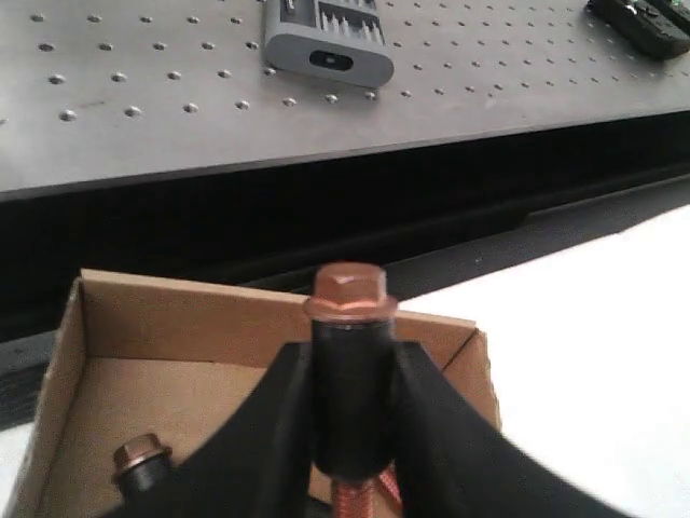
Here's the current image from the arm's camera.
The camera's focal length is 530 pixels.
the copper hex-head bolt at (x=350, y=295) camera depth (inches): 4.1
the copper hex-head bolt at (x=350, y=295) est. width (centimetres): 1.5
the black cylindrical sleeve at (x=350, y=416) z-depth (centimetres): 10.5
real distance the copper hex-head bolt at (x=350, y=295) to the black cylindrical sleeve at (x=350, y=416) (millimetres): 24
